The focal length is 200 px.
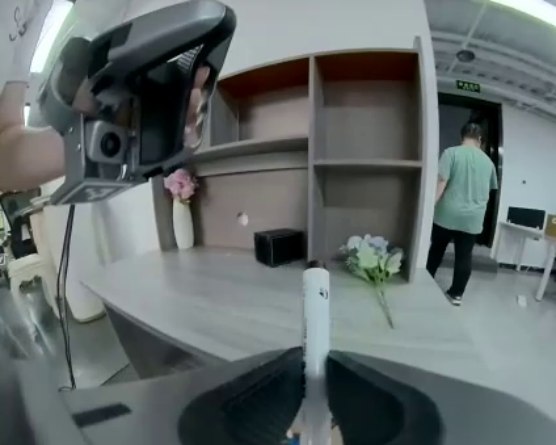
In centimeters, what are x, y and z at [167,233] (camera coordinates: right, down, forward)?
(-44.7, 3.2, 77.9)

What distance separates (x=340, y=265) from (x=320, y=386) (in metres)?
0.456

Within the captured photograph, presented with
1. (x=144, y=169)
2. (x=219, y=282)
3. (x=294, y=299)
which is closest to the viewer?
(x=144, y=169)

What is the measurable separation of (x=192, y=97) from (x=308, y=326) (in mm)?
178

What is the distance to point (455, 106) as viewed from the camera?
255.5 centimetres

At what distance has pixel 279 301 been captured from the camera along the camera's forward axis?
1.146ft

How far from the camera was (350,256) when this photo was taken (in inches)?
17.94

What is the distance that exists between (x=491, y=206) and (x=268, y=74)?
376.9cm

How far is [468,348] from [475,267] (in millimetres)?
3275

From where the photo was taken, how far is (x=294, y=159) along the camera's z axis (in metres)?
0.595

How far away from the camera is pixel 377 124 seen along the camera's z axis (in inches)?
19.36

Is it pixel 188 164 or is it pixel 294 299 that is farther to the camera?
pixel 188 164

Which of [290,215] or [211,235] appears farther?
[211,235]

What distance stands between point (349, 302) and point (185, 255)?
58.9 cm

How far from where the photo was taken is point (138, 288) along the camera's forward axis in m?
0.427

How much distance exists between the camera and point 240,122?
2.237ft

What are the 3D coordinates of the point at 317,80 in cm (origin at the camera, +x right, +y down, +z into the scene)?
(8.7, -36.5, 45.9)

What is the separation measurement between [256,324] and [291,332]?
5.9 cm

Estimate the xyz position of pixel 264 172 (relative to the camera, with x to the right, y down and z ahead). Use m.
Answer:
(-0.047, -0.164, 0.665)

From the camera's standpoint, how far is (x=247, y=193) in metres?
0.708

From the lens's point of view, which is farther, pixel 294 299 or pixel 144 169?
pixel 294 299

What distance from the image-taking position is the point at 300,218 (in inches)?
24.78

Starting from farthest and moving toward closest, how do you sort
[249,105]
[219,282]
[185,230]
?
1. [185,230]
2. [249,105]
3. [219,282]
